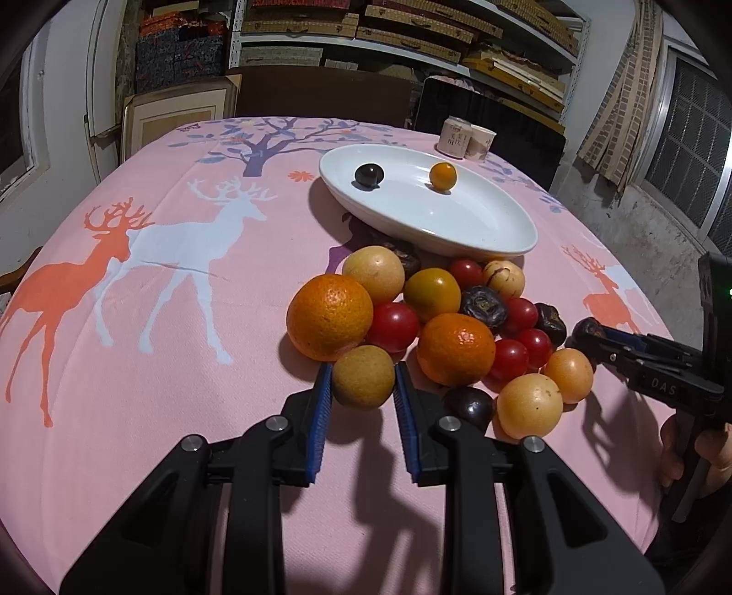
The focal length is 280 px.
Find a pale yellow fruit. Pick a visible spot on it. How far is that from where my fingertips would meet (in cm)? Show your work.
Where the fingertips would meet: pixel (361, 375), depth ≈ 13.1 cm
Pale yellow fruit: pixel (374, 267), depth ≈ 16.4 cm
Forward = object depth − fingertip depth = 16.4 − 13.1 = 3.3 cm
Right of the fingertips ≈ 0.8 cm
Down from the fingertips ≈ -5.5 cm
Straight-line distance = √(forward² + right² + down²) = √(3.3² + 0.8² + (-5.5)²) = 6.5 cm
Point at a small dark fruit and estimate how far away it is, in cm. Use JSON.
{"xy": [469, 403], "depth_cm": 12.3}
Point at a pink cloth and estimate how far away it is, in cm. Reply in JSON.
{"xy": [186, 348], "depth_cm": 13.7}
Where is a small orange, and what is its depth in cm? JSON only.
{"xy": [456, 348], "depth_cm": 13.5}
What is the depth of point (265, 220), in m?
0.240
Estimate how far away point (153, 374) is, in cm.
12.0
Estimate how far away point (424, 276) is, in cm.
17.3
